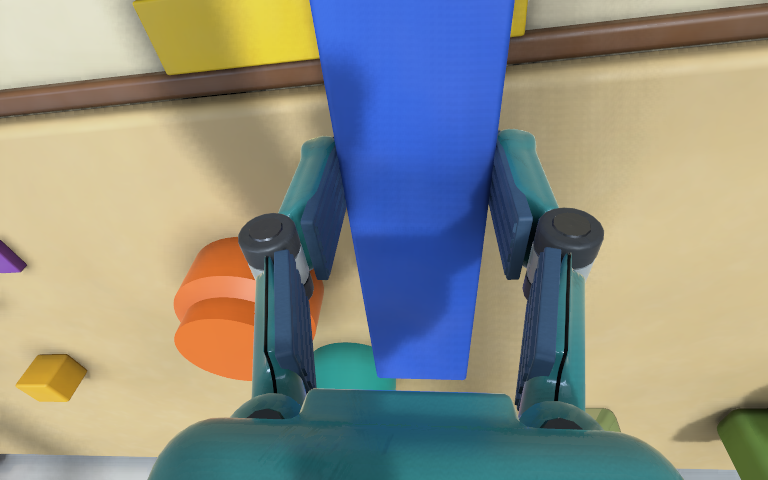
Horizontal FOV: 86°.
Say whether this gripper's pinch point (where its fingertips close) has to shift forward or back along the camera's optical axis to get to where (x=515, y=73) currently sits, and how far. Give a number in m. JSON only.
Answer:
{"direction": "forward", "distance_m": 0.147}

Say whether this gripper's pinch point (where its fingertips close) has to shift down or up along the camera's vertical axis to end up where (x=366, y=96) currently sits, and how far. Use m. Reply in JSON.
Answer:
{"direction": "up", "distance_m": 0.023}

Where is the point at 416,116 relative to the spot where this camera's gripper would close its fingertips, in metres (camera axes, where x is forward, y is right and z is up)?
(-0.016, -0.001, 0.018)

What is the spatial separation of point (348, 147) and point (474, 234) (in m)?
0.056

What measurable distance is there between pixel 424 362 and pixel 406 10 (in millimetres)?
168

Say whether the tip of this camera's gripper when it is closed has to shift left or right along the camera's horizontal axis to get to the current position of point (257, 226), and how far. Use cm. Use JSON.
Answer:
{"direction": "left", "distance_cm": 4.3}

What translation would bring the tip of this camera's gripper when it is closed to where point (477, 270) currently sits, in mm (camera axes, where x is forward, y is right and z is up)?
(29, 27, -30)

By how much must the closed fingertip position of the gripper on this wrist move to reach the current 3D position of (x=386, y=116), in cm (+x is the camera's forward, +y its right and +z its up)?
(-1.5, -1.0, 1.8)

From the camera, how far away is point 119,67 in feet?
1.043

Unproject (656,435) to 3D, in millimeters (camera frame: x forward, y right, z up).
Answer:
(657, 436, -313)

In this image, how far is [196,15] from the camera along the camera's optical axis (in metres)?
0.277

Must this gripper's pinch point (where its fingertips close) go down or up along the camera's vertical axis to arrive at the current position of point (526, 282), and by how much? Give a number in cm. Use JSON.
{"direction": "down", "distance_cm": 2.9}

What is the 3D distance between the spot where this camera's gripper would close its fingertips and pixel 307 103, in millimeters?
195

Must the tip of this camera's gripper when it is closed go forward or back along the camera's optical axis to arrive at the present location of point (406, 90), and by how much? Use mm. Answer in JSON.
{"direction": "back", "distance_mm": 21}

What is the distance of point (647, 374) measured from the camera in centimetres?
52.9

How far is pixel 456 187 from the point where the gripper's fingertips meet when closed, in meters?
0.014

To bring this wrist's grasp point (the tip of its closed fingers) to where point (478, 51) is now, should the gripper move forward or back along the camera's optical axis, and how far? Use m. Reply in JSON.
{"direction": "back", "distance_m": 0.029}

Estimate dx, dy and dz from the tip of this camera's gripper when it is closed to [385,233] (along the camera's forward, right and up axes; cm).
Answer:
(1.8, -1.0, -1.5)

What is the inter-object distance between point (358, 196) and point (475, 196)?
0.040 meters

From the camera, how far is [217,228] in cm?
39.2
